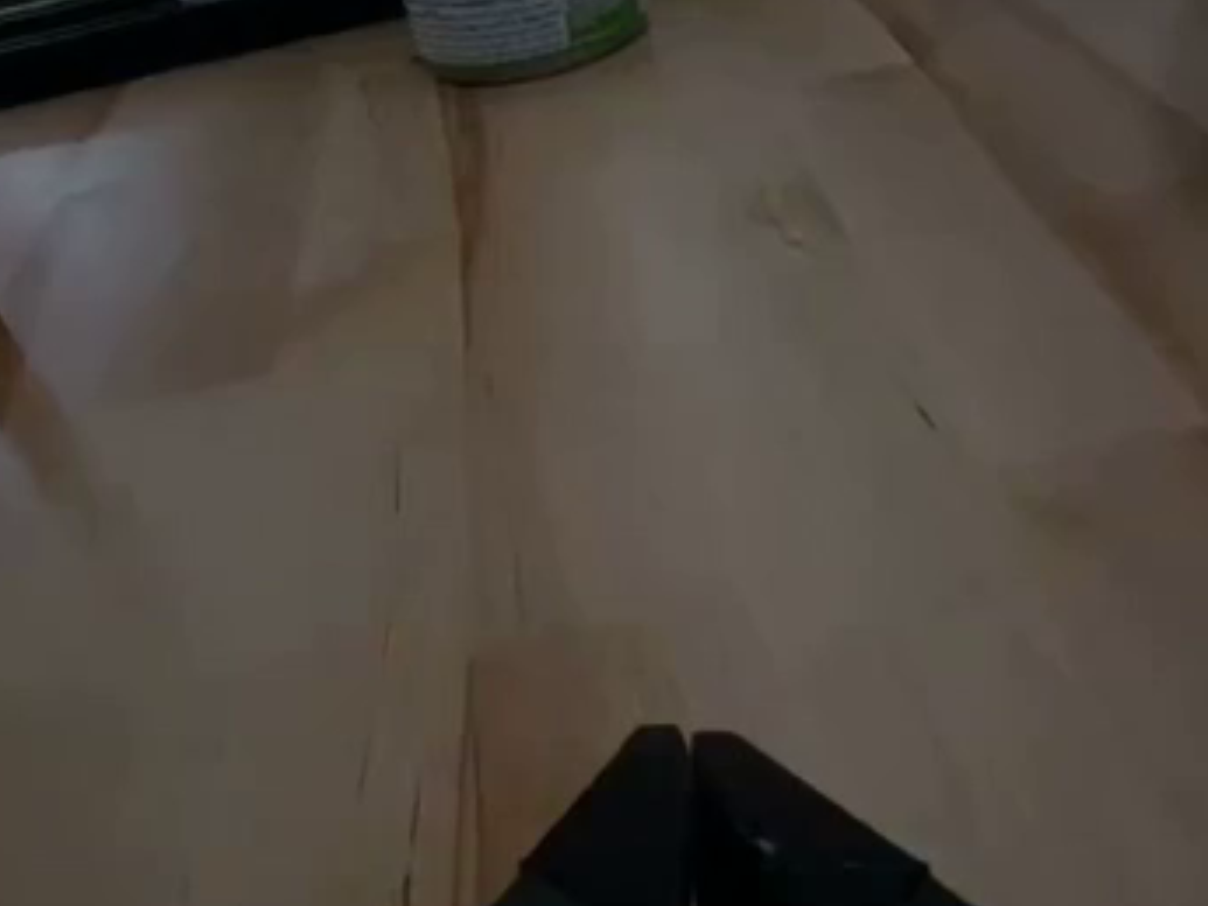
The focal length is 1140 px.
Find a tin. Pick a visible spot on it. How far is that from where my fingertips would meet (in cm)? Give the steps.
Where the fingertips would meet: pixel (705, 787), depth: about 11.0 cm
Tin: pixel (516, 15), depth: about 36.2 cm
Forward = object depth - fingertip depth = 36.2 - 11.0 = 25.2 cm
Right of the fingertips: about -3.7 cm
Down from the fingertips: about -20.3 cm
Straight-line distance = sqrt(forward^2 + right^2 + down^2) = sqrt(25.2^2 + (-3.7)^2 + (-20.3)^2) = 32.6 cm
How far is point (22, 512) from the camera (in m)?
0.24
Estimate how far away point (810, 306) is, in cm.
24.3
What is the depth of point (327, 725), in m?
0.18
